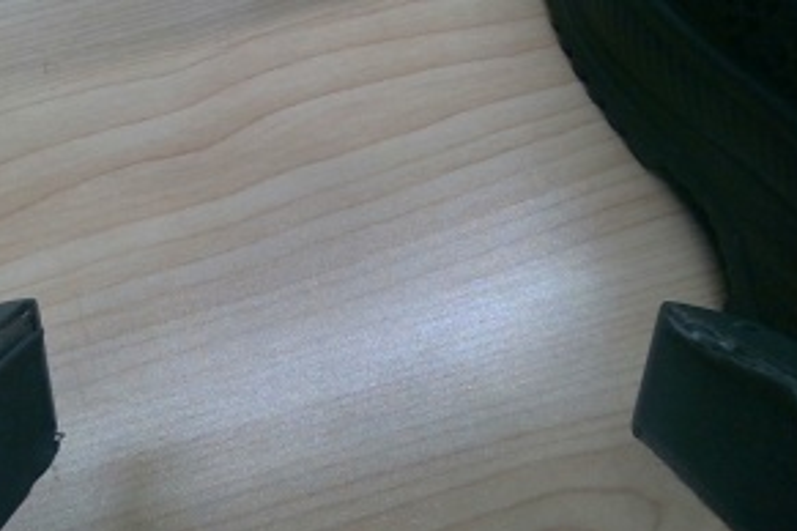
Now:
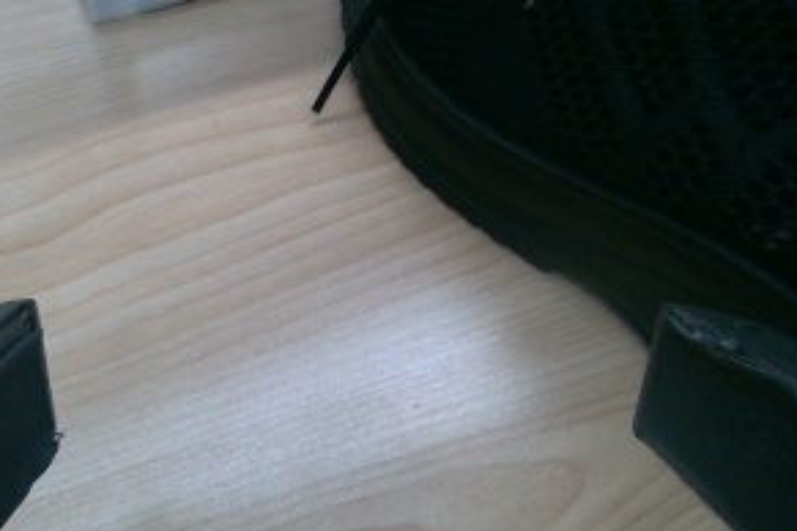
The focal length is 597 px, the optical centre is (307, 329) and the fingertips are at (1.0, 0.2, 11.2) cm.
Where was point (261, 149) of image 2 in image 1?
[436, 56]
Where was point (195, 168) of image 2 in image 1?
[364, 74]
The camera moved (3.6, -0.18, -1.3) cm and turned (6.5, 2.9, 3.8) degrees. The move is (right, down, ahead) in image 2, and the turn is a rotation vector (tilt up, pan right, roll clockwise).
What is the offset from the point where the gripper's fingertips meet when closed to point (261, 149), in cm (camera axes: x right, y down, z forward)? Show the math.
Match in image 1: (436, 56)
Lens distortion: small
Corrected for the turn = (436, 56) rotated by (-6.5, -2.9, -3.8) degrees = (385, 130)
Disparity in x = 385 - 261 = 124 px
Pixels from centre = 385 - 307 = 78 px
Depth = (focal length * move right - pixels from centre * move ahead) / disparity = (597 * 3.6 - 78 * (-1.3)) / 124 = (2149.2 - (-101.4)) / 124 = 2250.6 / 124 = 18.1 cm
Right of the camera = (x - centre x) * depth / focal length = (261 - 307) * 18.1 / 597 = -1.4 cm
Down from the camera = (y - centre y) * depth / focal length = (149 - 329) * 18.1 / 597 = -5.5 cm
Offset = (right, down, depth) - fingertips = (-1.4, -5.5, 18.1) - (1.0, 0.2, 11.2) = (-2.4, -5.7, 6.9) cm
Between the fingers? no
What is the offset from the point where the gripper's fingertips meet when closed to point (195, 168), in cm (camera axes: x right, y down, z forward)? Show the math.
Match in image 1: (364, 74)
Lens distortion: small
Corrected for the turn = (364, 74) rotated by (-6.5, -2.9, -3.8) degrees = (318, 149)
Disparity in x = 318 - 195 = 123 px
Pixels from centre = 318 - 307 = 11 px
Depth = (focal length * move right - pixels from centre * move ahead) / disparity = (597 * 3.6 - 11 * (-1.3)) / 123 = (2149.2 - (-14.3)) / 123 = 2163.5 / 123 = 17.6 cm
Right of the camera = (x - centre x) * depth / focal length = (195 - 307) * 17.6 / 597 = -3.3 cm
Down from the camera = (y - centre y) * depth / focal length = (168 - 329) * 17.6 / 597 = -4.7 cm
Offset = (right, down, depth) - fingertips = (-3.3, -4.7, 17.6) - (1.0, 0.2, 11.2) = (-4.3, -4.9, 6.4) cm
Between the fingers? no
